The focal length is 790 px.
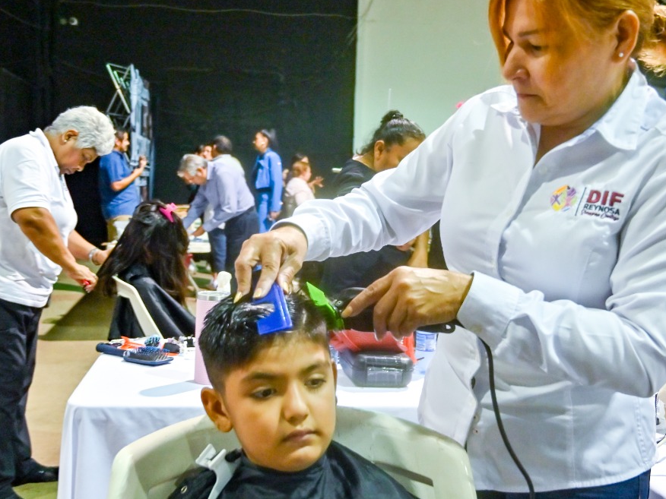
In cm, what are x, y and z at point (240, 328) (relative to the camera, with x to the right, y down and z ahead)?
(-14, 12, 118)

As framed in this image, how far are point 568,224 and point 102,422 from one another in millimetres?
1284

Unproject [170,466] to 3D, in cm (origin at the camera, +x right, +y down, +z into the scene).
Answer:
(-26, 34, 126)

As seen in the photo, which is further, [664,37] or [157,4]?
[157,4]

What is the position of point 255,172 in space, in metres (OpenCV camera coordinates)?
(-0.85, -0.84, 8.60)

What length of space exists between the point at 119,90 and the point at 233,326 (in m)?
7.63

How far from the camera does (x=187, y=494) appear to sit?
1206mm

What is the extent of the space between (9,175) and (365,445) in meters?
1.98

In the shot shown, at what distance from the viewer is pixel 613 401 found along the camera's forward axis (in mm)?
1075

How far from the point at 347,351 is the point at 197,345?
412 mm

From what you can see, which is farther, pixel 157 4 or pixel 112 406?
pixel 157 4

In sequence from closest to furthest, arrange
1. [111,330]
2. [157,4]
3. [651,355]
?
[651,355], [111,330], [157,4]

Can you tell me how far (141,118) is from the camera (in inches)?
342

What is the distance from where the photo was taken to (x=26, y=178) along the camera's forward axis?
277cm

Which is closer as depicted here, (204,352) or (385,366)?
(204,352)

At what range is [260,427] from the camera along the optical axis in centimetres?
119

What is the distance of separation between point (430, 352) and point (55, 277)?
5.00 ft

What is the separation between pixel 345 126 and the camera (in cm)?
922

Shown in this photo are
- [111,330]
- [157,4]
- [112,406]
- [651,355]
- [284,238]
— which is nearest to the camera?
[651,355]

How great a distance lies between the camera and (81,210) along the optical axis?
10.1 metres

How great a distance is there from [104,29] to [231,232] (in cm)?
384

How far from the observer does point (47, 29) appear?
9.22 meters

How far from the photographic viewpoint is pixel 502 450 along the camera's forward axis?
1094 millimetres
